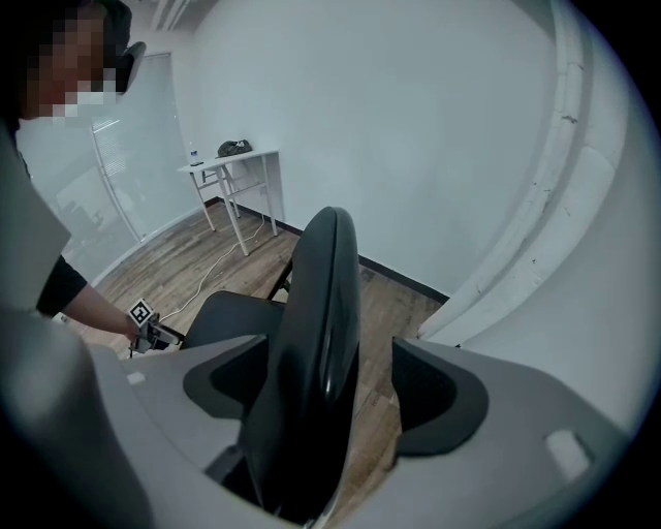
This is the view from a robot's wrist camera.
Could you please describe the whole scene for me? A black chair stands on a wood-look floor in a room with white walls, seen between the grey and black jaws of a gripper. On the left, a person in dark clothing and a cap leans in, holding a device with a black-and-white square marker on it. In the background, a white table with a dark item on top stands against the wall near some glass panels.
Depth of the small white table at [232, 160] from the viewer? approx. 83.3 centimetres
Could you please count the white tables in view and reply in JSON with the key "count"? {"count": 1}
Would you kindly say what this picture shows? It shows a wide-angle gripper view of a black chair in a white-walled room, with a person on the left and a white table in the background.
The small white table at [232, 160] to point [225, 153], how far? approx. 42.5 centimetres
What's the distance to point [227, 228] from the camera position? approx. 170.5 centimetres
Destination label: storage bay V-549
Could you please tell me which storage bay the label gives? Storage bay V-549
